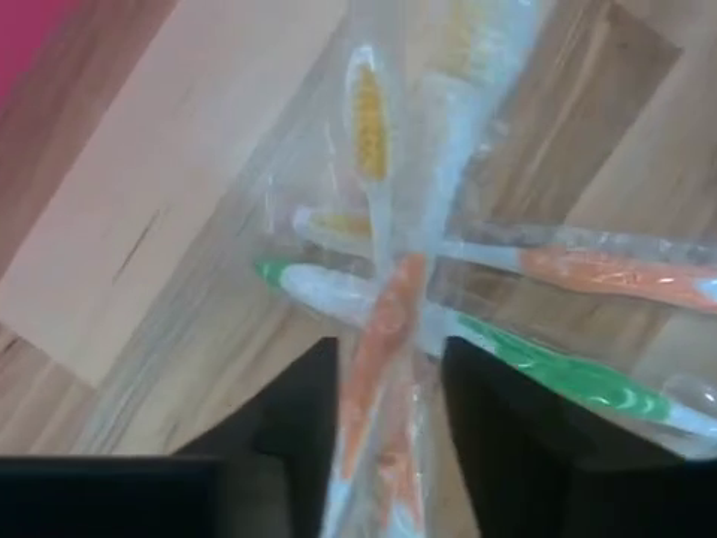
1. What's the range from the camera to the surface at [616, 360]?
14.5cm
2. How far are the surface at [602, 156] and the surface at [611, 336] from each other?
5.4cm
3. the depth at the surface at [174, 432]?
14.8cm
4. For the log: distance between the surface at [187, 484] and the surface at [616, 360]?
14.3cm
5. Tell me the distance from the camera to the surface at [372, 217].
14.3cm
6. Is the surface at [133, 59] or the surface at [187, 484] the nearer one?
the surface at [187, 484]
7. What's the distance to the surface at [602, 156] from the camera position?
14.2cm
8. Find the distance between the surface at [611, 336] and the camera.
14.5cm
